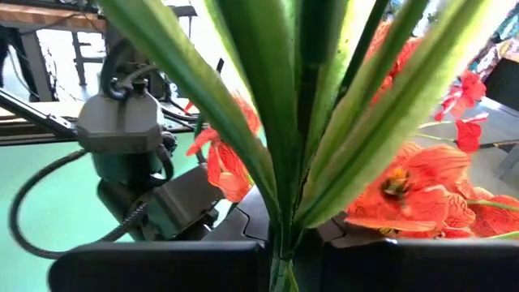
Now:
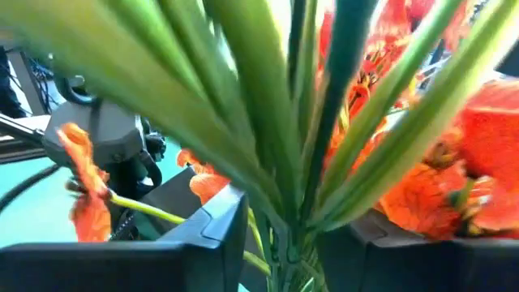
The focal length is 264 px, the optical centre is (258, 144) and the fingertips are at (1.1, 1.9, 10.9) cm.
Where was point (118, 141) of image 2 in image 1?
[142, 134]
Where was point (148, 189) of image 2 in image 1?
[159, 182]
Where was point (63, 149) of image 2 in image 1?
[94, 136]
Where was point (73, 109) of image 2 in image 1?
[103, 101]
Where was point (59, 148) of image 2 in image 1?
[90, 134]
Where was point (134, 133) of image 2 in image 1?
[156, 128]
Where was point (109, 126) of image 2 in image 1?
[134, 119]
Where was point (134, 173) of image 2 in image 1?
[149, 166]
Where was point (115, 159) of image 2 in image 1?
[136, 150]
